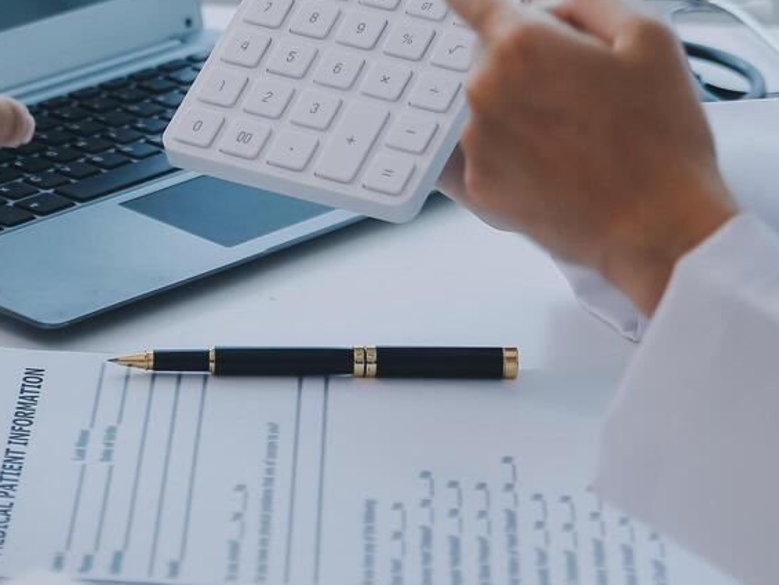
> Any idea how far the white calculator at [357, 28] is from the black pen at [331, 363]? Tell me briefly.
I get 12.2 cm.
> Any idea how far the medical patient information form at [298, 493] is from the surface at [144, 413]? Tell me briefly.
I get 6.8 cm.
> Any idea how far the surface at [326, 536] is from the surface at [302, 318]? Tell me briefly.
I get 15.3 cm.
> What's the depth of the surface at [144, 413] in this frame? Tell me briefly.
95.8 cm from the camera.
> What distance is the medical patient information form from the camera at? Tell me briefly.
Maybe 91.6 cm.
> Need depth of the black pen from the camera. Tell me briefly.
98.3 cm or so.
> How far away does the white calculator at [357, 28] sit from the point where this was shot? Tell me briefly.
102.0 cm, roughly.
